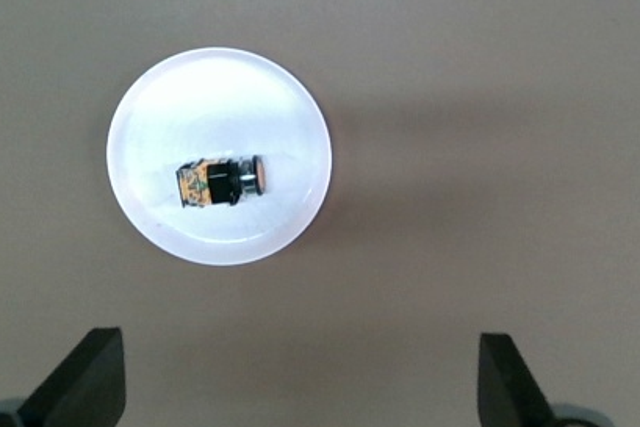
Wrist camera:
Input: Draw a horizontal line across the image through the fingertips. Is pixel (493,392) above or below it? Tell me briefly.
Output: Pixel (493,392) appears below the fingertips in the image.
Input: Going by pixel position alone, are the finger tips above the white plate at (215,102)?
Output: No.
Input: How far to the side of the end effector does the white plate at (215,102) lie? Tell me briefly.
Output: My estimate is 96 mm to the left.
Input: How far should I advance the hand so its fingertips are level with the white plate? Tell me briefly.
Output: Estimated 353 mm.
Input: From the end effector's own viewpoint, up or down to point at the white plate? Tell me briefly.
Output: Looks like up.
